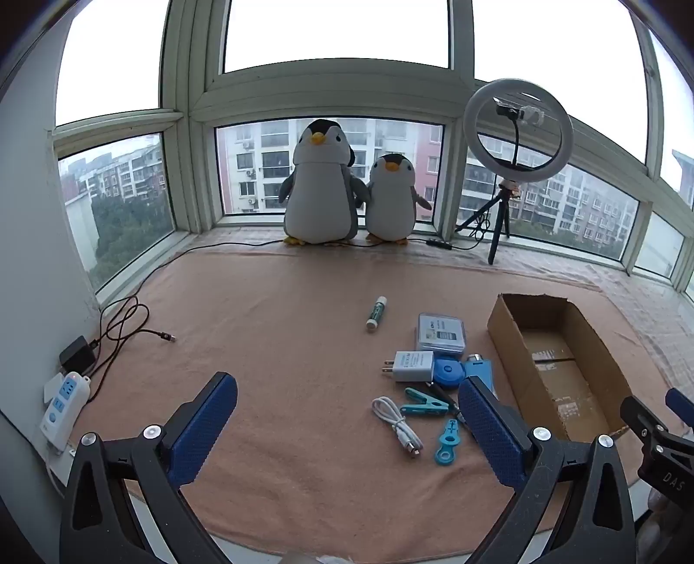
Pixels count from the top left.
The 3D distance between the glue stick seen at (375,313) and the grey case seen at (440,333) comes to 10.3 centimeters.
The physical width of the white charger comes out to 3.8 centimeters.
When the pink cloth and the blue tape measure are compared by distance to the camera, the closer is the blue tape measure.
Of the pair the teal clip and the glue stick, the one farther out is the glue stick.
